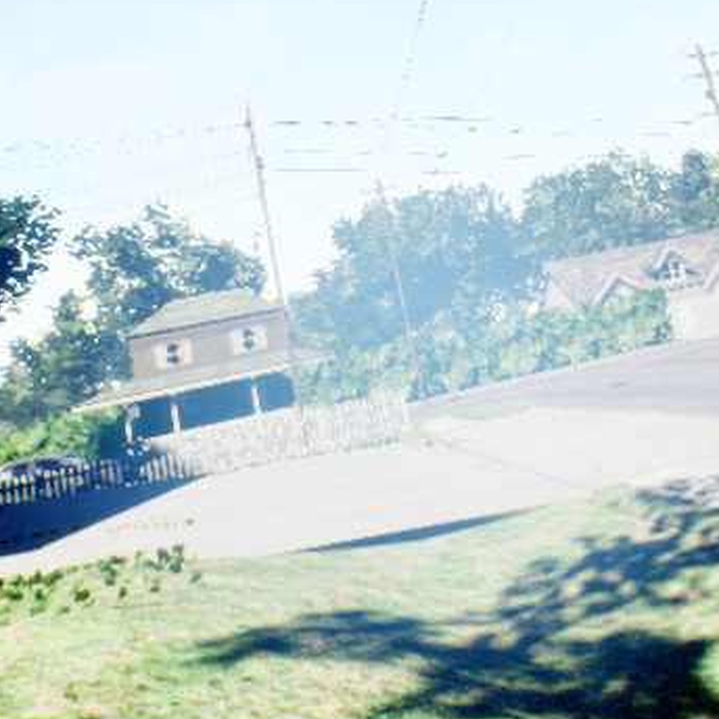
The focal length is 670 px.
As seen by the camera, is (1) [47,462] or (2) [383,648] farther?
(1) [47,462]

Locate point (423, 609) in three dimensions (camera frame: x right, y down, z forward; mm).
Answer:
(483, 1681, 5015)

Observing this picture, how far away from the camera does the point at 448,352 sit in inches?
1465

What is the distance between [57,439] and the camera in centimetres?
3487

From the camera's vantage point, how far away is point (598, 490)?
25.0 feet

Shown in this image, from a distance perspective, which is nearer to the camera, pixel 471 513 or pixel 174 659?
pixel 174 659

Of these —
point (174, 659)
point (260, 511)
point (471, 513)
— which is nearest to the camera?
point (174, 659)

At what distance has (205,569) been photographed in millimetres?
6137

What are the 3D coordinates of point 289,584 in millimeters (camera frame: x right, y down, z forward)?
(-465, 1582, 5369)

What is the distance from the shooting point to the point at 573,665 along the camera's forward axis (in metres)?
4.05

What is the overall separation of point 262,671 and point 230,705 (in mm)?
333

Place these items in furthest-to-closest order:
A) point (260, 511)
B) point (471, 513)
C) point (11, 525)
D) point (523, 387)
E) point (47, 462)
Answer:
point (523, 387) → point (47, 462) → point (11, 525) → point (260, 511) → point (471, 513)

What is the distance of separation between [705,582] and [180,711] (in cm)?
340

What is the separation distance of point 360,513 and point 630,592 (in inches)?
173

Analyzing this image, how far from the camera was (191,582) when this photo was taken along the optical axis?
5.35 metres

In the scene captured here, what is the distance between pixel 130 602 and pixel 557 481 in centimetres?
561

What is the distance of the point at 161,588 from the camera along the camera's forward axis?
532 cm

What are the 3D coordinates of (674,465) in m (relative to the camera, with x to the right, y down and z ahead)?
(3.68, 1.20, 7.74)

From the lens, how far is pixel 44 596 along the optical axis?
17.3ft

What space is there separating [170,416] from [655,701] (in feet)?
153

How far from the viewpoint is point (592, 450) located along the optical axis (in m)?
10.2

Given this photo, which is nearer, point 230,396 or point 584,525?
point 584,525

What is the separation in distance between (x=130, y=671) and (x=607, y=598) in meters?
3.04
